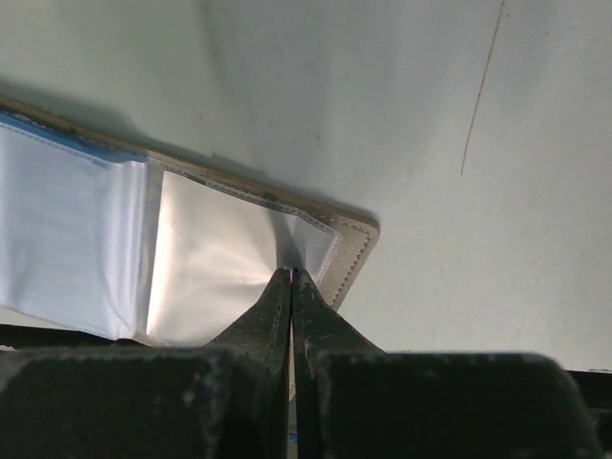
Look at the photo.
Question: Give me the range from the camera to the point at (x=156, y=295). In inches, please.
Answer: 7 inches

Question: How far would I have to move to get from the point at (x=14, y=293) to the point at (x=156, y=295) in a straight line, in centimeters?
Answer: 6 centimeters

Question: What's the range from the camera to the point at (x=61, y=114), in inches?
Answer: 5 inches

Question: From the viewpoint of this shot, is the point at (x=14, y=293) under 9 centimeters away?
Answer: no

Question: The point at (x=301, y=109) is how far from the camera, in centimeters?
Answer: 11 centimeters

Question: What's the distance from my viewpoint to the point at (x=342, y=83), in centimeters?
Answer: 11 centimeters

